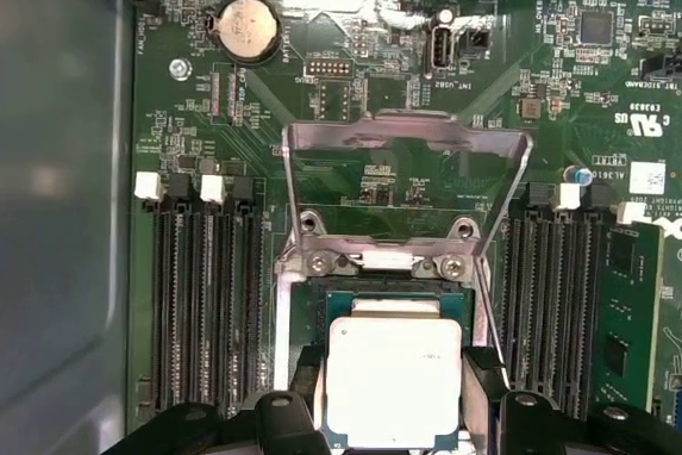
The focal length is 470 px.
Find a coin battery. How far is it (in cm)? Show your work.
Pixel: (245, 26)
Endpoints: (225, 3), (269, 57)
Apparent size = √((269 - 225)² + (57 - 3)²) = 70 px
Real size ≈ 2.3 cm
Depth = focal length · real size / apparent size = 470 · 2.3 / 70 = 15.4 cm
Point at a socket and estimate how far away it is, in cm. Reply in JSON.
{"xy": [308, 306], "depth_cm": 16.8}
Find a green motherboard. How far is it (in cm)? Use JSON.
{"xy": [557, 105], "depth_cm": 16.8}
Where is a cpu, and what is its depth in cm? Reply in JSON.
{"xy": [395, 380], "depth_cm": 14.9}
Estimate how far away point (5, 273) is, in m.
0.110
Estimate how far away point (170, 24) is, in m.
0.164
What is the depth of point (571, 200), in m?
0.153
